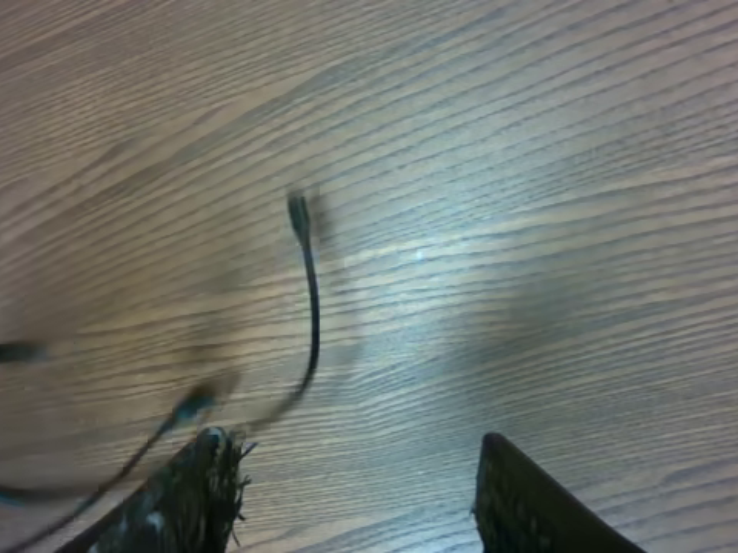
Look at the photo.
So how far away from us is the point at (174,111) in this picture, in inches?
13.4 inches
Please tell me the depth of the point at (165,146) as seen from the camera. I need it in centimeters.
34.1 centimeters
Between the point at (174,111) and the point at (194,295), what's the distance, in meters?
0.127 meters
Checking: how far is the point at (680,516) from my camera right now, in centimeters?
27.9 centimeters
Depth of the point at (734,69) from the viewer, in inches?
10.7 inches
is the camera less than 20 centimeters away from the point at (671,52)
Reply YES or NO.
NO
